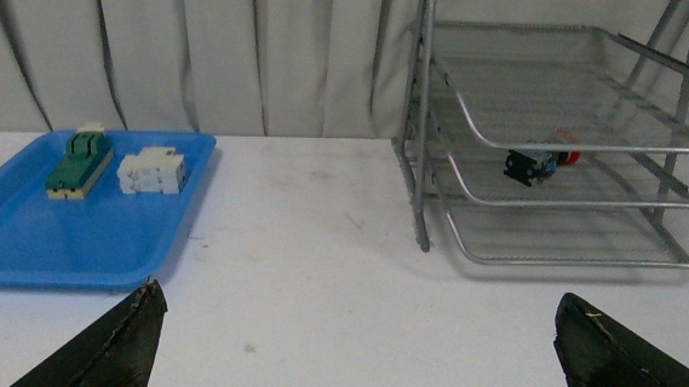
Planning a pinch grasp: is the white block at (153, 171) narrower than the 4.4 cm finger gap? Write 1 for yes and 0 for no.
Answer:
0
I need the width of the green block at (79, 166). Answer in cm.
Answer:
That'd be about 5.7 cm.
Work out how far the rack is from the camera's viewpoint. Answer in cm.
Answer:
54.9 cm or so.
